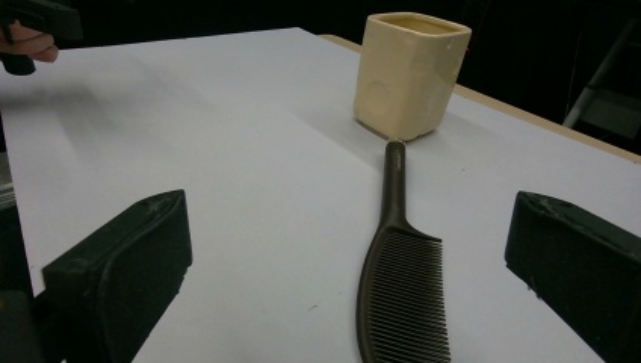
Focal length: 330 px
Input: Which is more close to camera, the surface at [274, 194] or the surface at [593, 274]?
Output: surface at [593, 274]
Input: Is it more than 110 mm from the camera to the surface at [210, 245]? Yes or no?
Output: yes
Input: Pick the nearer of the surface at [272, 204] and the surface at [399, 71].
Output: surface at [272, 204]
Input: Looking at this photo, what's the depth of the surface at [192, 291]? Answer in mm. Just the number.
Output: 191
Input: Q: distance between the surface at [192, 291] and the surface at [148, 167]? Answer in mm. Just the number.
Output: 137
